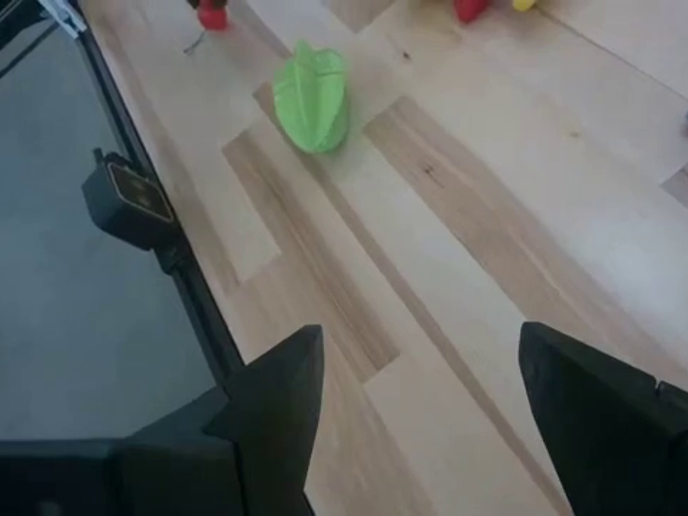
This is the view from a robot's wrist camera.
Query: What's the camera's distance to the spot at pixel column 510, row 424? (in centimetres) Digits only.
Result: 20.6
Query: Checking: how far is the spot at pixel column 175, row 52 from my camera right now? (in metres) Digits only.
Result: 0.436
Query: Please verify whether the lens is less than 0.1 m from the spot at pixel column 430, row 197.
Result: no
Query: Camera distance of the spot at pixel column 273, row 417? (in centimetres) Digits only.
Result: 7.1
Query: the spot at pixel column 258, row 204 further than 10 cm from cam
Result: yes
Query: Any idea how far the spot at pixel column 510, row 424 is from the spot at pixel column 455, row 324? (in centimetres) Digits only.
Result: 5.4
